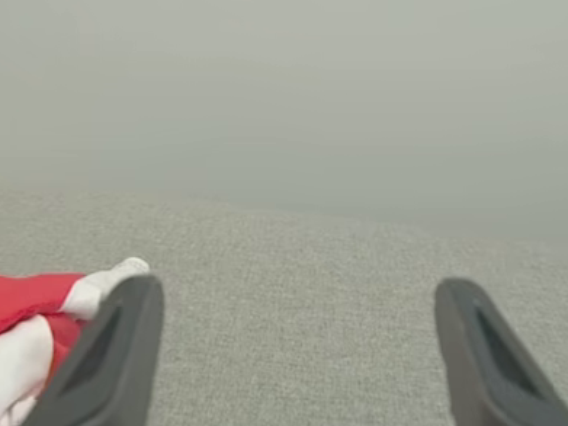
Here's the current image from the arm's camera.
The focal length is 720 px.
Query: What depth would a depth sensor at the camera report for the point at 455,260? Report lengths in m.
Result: 0.395 metres
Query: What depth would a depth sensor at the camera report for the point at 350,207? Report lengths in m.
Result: 0.740 metres
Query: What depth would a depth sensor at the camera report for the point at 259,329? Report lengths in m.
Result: 0.317 metres
